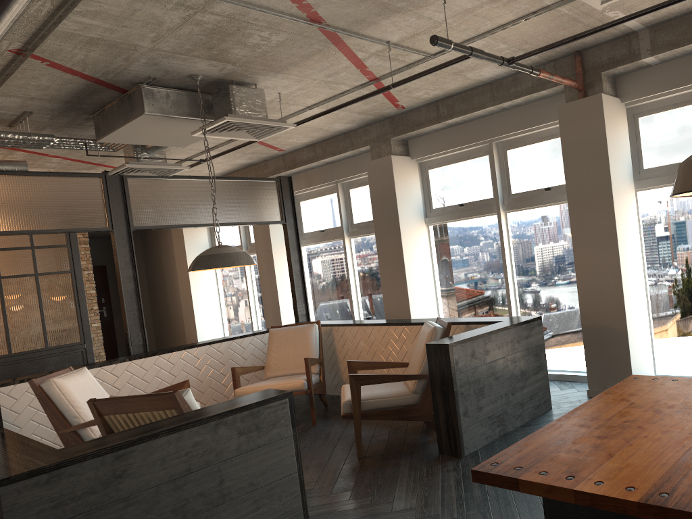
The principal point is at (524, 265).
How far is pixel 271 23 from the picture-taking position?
12.2 feet

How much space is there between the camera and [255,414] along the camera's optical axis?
2842mm

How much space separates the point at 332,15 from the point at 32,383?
11.2 feet

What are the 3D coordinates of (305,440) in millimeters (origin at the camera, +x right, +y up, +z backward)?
(-1877, -1514, -4843)

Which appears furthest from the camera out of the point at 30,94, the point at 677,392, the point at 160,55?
the point at 30,94

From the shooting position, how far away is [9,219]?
532 cm

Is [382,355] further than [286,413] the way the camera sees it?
Yes

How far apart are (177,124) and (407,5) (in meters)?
2.61

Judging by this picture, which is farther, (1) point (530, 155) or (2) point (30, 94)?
(1) point (530, 155)

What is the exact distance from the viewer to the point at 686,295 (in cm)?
510

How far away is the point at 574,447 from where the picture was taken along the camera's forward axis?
181 cm

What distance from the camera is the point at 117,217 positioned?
6019 mm

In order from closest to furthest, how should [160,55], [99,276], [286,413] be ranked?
[286,413] → [160,55] → [99,276]

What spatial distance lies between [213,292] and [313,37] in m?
7.74

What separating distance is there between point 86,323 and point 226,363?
200cm

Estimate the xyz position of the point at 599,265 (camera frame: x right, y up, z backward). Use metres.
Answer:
(0.66, 0.00, -4.98)

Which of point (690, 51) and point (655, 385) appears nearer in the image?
point (655, 385)

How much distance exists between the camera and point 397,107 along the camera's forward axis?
609cm

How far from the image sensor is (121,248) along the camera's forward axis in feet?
19.8

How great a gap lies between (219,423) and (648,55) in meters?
4.02

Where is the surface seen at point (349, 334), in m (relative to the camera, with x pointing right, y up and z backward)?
(-1.92, -0.77, -6.18)

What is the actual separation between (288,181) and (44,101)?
3094mm

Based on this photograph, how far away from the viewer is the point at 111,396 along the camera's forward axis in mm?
3143
